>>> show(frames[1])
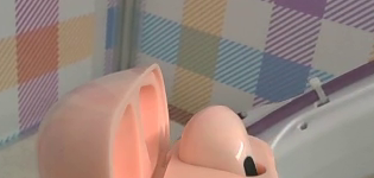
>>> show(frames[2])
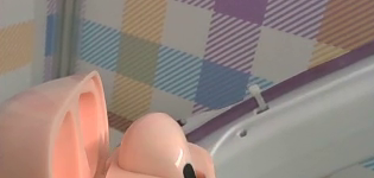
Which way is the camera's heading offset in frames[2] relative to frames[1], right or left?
Right
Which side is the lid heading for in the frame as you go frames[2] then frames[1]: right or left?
Right
